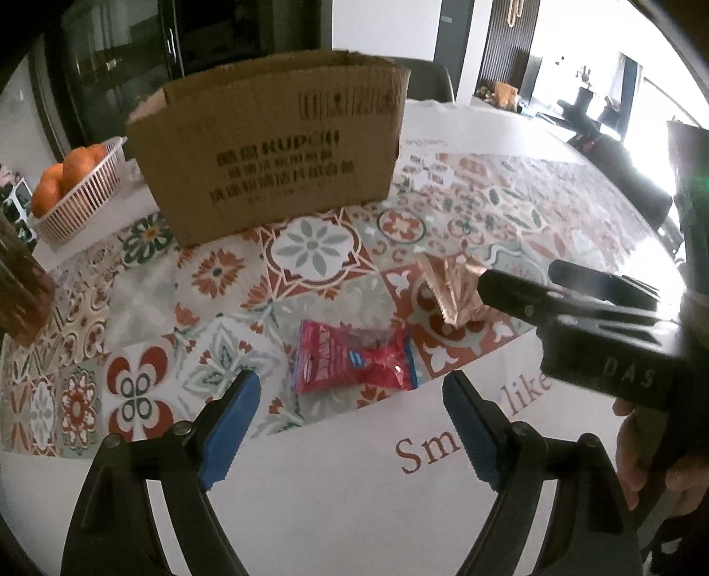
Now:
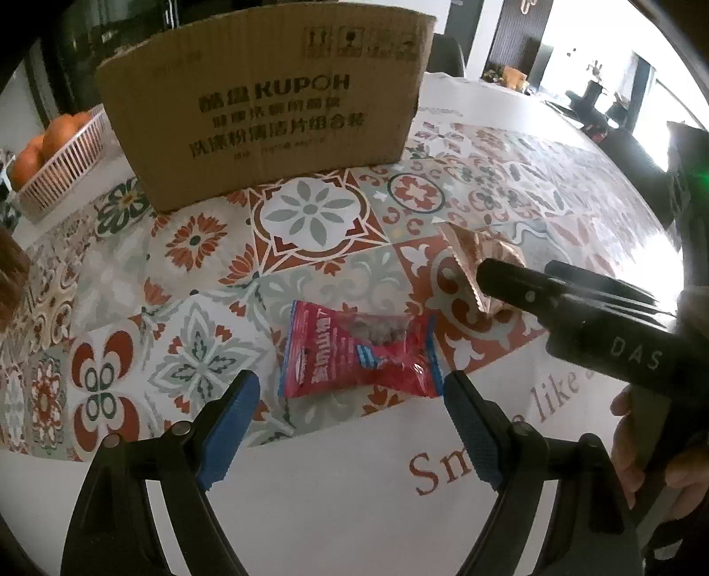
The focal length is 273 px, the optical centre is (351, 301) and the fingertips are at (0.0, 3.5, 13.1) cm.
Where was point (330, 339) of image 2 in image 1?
[329, 348]
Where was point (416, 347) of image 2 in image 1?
[398, 353]
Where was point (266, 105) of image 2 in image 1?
[272, 159]
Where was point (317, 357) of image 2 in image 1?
[320, 362]
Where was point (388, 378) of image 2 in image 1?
[375, 376]
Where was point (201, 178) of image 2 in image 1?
[220, 219]
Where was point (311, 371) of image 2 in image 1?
[315, 372]
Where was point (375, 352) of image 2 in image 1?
[363, 355]
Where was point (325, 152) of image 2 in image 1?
[323, 195]
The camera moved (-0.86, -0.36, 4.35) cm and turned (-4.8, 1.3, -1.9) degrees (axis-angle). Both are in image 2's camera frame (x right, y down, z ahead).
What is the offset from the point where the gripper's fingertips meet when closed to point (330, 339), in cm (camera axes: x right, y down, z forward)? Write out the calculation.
Same point in image 1: (329, 348)
Lens distortion: small
With the camera's turn undone = (329, 348) rotated by (4.8, -1.3, 1.9) degrees = (322, 324)
Disparity in y = 324 - 339 = -15 px
Pixels from centre = 324 - 301 = 23 px
Depth = (focal length * move down - pixels from centre * move ahead) / disparity = (273 * (-0.36) - 23 * 4.35) / (-15) = (-98.28 - 100.05) / (-15) = -198.33 / (-15) = 13.2 cm
Right of the camera = (x - centre x) * depth / focal length = (330 - 351) * 13.2 / 273 = -1.0 cm
Down from the camera = (y - centre y) * depth / focal length = (339 - 301) * 13.2 / 273 = 1.8 cm
Offset = (right, down, depth) - fingertips = (-1.0, 1.8, 13.2) - (0.0, 3.5, 13.1) = (-1.0, -1.7, 0.1) cm
Is that point where the fingertips would close? maybe
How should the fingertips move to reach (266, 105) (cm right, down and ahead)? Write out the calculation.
Same point in image 1: (272, 159)
Lens distortion: too large to triangulate
Estimated depth: about 14.4 cm
Right of the camera: about -5.7 cm
Down from the camera: about -13.3 cm
Offset = (right, down, depth) - fingertips = (-5.7, -13.3, 14.4) - (0.0, 3.5, 13.1) = (-5.7, -16.8, 1.3) cm
Is that point where the fingertips would close? no
